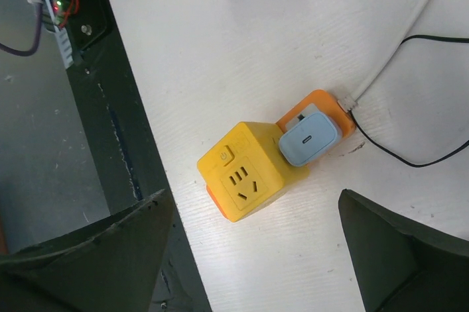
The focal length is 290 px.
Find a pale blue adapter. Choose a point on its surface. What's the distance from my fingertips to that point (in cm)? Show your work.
Where the fingertips would meet: pixel (256, 195), depth ≈ 14.9 cm
Pale blue adapter: pixel (312, 137), depth ≈ 20.8 cm
Ahead = object depth − fingertip depth = 20.8 − 14.9 = 5.9 cm
Right of the fingertips ≈ 4.0 cm
Down from the fingertips ≈ -3.5 cm
Straight-line distance = √(ahead² + right² + down²) = √(5.9² + 4.0² + (-3.5)²) = 7.9 cm
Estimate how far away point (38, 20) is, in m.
0.44
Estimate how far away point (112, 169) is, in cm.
40.7
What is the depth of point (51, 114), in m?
0.46
